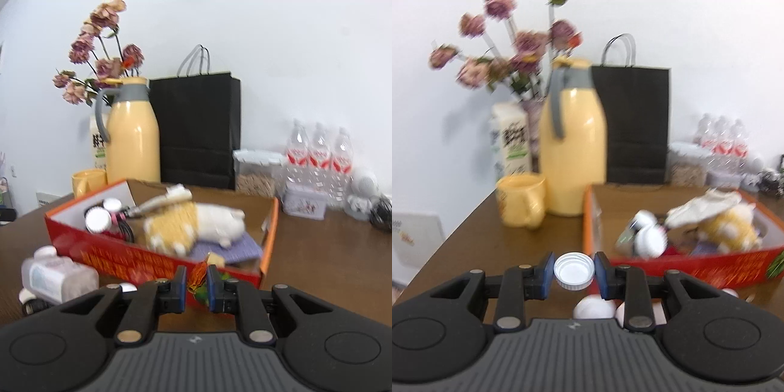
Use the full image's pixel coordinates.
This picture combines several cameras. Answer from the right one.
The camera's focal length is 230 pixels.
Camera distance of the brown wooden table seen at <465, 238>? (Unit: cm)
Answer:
36.5 centimetres.
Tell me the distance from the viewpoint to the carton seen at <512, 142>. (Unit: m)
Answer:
0.486 metres.
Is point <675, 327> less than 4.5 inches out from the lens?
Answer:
Yes.
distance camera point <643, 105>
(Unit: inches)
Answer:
20.1 inches.
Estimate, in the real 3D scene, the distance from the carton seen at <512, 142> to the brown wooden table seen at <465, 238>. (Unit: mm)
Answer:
241 millimetres.
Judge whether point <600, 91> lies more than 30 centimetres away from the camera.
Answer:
Yes.
